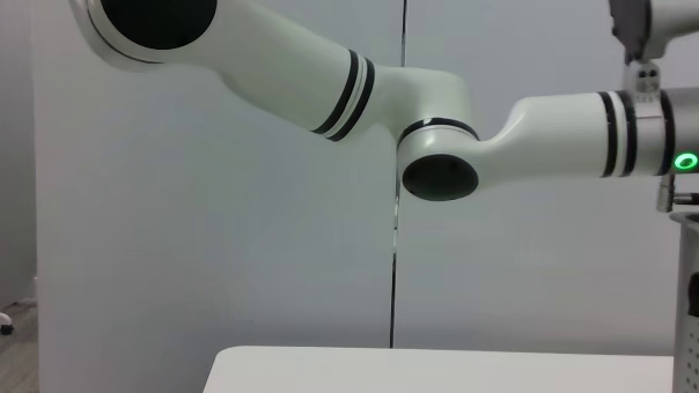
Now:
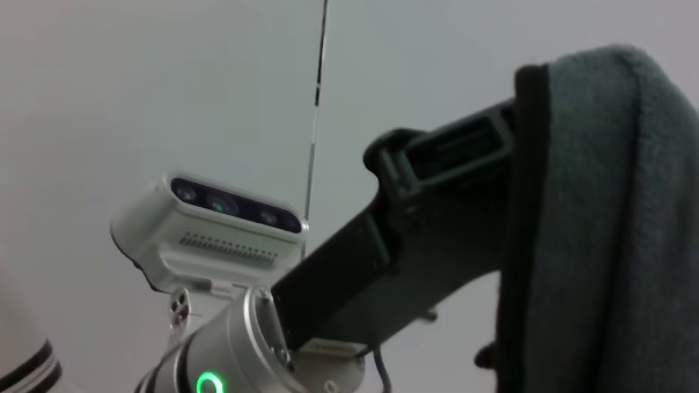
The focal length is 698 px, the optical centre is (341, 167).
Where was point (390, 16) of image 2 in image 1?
out of view
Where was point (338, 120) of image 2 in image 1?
[426, 9]
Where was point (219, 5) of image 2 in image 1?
out of view
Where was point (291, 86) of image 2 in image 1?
out of view
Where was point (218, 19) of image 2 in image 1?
out of view
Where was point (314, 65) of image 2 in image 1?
out of view
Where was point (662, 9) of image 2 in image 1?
out of view
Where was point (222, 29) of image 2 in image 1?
out of view
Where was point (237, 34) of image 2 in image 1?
out of view
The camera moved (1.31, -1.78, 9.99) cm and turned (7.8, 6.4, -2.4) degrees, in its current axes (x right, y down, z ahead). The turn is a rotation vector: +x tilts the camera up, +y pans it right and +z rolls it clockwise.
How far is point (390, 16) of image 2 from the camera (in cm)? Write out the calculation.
Match in image 1: out of view, so can't triangulate
Depth by eye ≈ 68.1 cm
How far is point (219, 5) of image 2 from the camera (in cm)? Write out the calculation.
Match in image 1: out of view, so can't triangulate
Depth by eye ≈ 66.4 cm
